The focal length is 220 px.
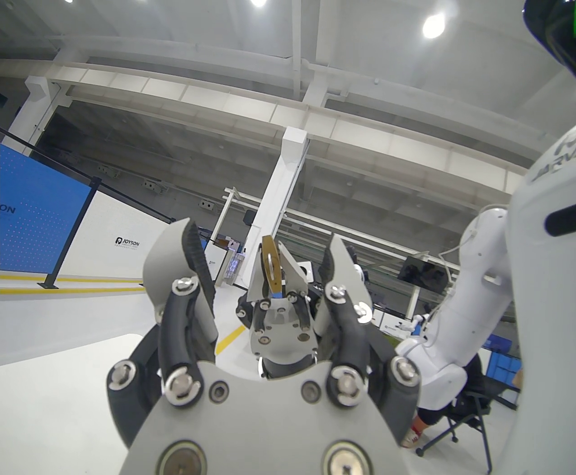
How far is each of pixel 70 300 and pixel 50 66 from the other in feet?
43.963

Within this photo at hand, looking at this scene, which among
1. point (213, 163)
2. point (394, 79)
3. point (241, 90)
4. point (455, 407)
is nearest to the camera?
point (455, 407)

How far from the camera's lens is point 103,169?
991.9 cm

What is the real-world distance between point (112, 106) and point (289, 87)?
287.36 inches

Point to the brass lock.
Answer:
(271, 265)

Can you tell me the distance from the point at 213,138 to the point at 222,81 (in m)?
2.156

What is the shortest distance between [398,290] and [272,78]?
9.449 meters

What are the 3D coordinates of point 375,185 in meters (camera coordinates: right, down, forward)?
(3.589, -2.103, 9.056)

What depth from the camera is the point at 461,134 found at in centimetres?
718.6

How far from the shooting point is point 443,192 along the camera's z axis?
7340mm

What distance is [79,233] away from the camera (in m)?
1.952

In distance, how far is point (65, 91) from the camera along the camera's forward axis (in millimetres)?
8232

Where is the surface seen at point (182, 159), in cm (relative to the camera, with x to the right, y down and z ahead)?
(-498.1, -371.9, 989.2)

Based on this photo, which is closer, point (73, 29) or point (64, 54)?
point (73, 29)

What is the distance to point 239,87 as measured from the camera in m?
7.998

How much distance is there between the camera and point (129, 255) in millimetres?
2717

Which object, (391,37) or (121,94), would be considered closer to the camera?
(391,37)

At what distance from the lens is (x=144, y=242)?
2888 millimetres
